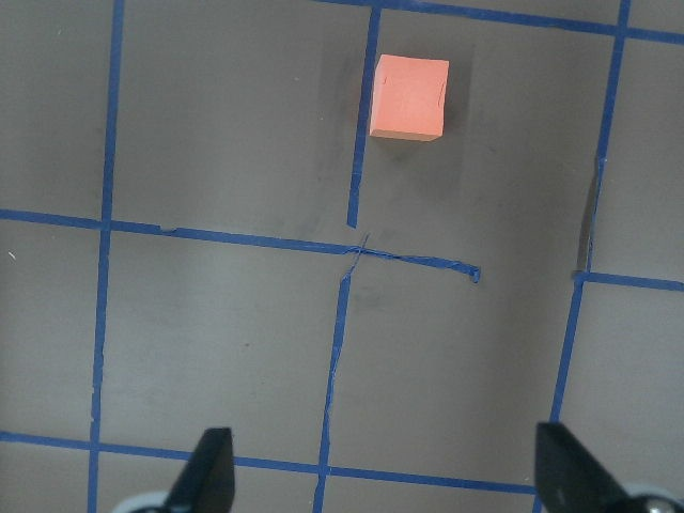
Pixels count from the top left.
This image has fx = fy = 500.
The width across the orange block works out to 6.1 cm.
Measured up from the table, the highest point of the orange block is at 6.0 cm.
